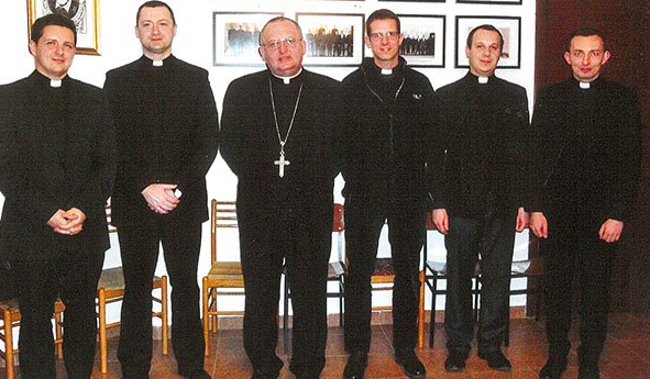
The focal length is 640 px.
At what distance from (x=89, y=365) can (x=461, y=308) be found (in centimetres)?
192

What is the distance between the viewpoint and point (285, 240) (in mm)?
3143

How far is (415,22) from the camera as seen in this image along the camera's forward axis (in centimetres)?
433

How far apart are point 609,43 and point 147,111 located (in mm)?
3111

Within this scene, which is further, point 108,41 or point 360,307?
point 108,41

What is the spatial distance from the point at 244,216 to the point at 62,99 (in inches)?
38.9

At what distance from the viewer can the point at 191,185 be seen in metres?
3.10

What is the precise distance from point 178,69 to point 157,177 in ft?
1.79

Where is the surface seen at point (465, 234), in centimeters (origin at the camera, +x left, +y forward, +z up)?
(-76, 342, -24)

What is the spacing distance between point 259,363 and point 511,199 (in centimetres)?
157

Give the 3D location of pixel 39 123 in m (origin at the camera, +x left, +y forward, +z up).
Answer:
(1.24, 2.78, 0.29)

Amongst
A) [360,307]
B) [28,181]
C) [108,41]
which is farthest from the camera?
[108,41]

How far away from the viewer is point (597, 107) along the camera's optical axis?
10.4 feet

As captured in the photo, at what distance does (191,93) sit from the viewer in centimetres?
314

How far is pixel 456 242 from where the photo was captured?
3.44m

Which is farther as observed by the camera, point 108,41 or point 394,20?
point 108,41

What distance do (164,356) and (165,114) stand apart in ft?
5.04

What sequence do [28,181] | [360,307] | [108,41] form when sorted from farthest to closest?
[108,41]
[360,307]
[28,181]

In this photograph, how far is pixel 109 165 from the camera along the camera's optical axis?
2.95 meters

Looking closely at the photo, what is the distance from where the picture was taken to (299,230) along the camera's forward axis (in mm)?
3127

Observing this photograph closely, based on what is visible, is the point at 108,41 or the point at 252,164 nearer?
the point at 252,164

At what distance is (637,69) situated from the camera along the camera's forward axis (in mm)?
4353

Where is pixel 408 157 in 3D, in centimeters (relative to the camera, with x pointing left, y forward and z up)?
(-43, 327, 16)
